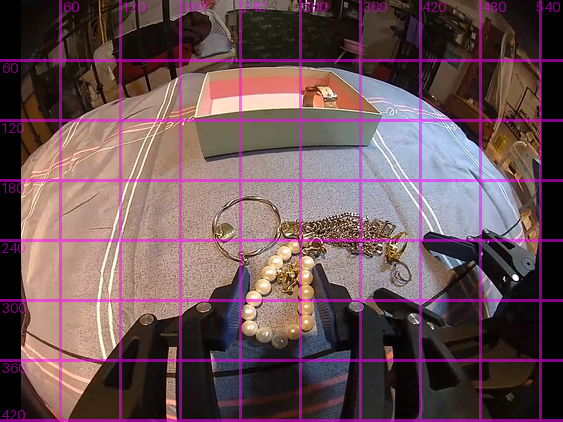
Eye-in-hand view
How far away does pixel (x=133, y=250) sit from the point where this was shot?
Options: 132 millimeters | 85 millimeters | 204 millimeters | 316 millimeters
132 millimeters

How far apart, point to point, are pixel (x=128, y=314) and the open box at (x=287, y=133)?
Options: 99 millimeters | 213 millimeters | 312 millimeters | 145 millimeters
213 millimeters

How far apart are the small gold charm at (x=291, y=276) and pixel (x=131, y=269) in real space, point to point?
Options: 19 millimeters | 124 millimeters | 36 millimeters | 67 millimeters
124 millimeters

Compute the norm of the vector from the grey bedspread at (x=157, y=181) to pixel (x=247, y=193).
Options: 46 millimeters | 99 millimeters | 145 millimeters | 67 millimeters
99 millimeters

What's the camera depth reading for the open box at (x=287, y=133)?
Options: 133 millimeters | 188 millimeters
188 millimeters

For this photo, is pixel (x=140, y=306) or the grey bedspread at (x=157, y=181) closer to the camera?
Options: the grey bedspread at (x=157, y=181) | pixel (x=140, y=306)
pixel (x=140, y=306)

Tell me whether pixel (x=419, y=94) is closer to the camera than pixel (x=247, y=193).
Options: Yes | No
No

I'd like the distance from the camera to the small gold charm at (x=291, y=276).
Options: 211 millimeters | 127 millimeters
127 millimeters

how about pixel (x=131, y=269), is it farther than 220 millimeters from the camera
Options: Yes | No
No

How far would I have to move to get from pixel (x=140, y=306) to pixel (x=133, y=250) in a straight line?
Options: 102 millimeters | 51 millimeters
51 millimeters

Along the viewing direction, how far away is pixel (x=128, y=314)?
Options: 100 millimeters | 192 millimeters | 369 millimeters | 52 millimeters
100 millimeters

